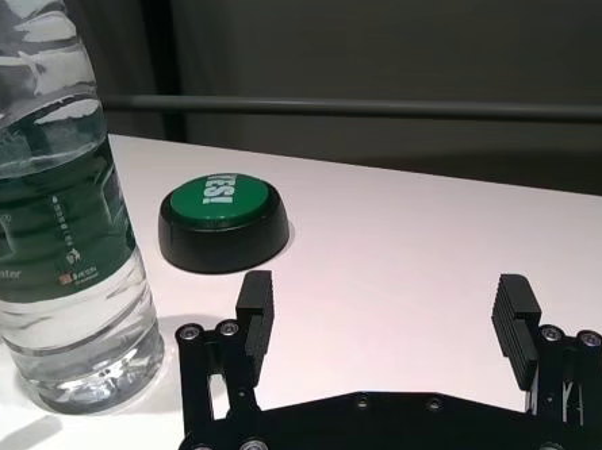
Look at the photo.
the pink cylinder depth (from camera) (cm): No pink cylinder in view.
true distance point 89,277 to point 19,77 (cm): 8
